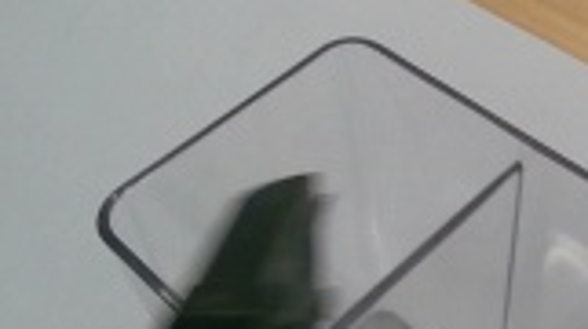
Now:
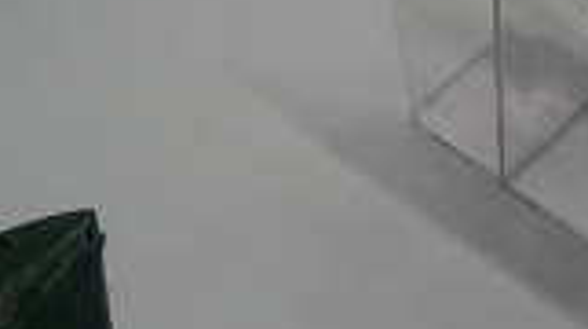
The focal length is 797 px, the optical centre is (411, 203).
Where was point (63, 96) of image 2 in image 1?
out of view
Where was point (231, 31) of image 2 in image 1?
[42, 294]
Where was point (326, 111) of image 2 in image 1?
out of view
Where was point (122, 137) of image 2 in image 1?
out of view
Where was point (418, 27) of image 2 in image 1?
out of view
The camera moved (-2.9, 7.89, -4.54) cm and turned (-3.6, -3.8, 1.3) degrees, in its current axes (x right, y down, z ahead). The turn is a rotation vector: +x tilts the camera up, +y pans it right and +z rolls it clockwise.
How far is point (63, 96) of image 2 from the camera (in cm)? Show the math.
In image 1: out of view, so can't triangulate
Estimated depth ≈ 28.6 cm
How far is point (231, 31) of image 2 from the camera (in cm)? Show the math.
In image 1: (42, 294)
Lens distortion: small
Corrected for the turn = (42, 294) rotated by (3.6, 3.8, -1.3) degrees = (108, 249)
Disparity in y = 249 - 31 = 218 px
Pixels from centre = 249 - 203 = 46 px
Depth = (focal length × move down - pixels from centre × move ahead) / disparity = (797 × 7.89 - 46 × (-4.54)) / 218 = (6288.33 - (-208.84)) / 218 = 6497.17 / 218 = 29.8 cm
